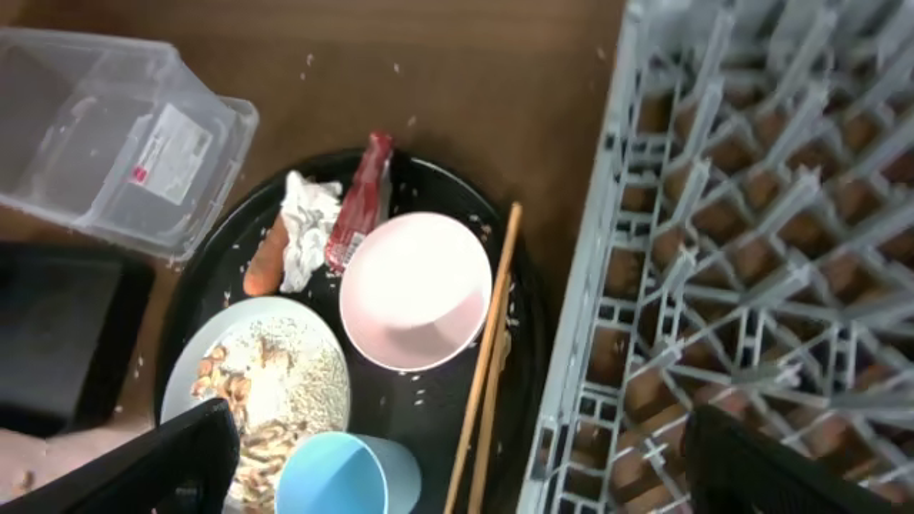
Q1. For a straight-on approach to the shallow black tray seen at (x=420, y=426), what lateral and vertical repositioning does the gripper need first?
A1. Left: 0.026 meters, then down: 0.197 meters

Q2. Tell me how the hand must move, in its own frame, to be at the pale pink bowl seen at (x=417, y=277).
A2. Left: 0.031 meters, then down: 0.107 meters, then forward: 0.274 meters

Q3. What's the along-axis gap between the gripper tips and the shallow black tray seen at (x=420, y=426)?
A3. 0.199 meters

